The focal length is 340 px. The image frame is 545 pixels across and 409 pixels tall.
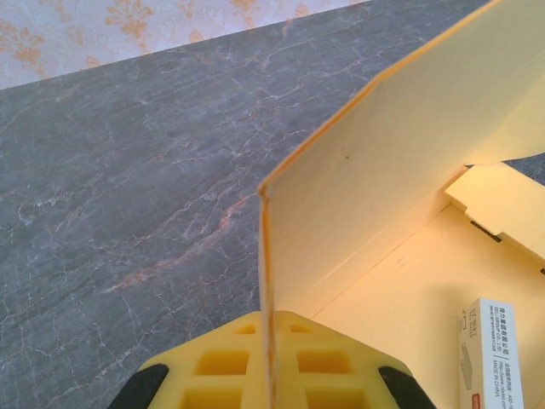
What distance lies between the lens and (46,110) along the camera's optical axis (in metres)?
0.382

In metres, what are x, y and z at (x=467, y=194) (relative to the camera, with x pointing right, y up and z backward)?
(0.111, 0.006, -0.186)

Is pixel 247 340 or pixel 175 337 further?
pixel 175 337

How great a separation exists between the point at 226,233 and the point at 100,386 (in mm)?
121

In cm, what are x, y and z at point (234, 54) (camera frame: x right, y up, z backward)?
(-3.9, 17.6, -38.8)

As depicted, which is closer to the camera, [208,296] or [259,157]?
[208,296]

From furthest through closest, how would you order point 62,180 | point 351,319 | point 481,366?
point 62,180
point 351,319
point 481,366

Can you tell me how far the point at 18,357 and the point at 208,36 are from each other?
0.396 m

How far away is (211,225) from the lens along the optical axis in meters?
0.252

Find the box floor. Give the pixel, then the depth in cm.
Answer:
(400,324), 18.1 cm

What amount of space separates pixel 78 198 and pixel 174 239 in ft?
0.353

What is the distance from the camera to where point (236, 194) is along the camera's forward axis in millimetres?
265

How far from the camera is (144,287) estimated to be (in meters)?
0.231

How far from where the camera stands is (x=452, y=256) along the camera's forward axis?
196mm

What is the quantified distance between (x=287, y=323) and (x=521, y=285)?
0.549 ft

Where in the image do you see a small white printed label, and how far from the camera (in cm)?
[490, 349], 14.7 cm

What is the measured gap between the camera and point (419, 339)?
0.175 meters

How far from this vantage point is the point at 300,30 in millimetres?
396

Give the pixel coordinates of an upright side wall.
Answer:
[374, 170]

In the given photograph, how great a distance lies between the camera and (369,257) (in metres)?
0.186
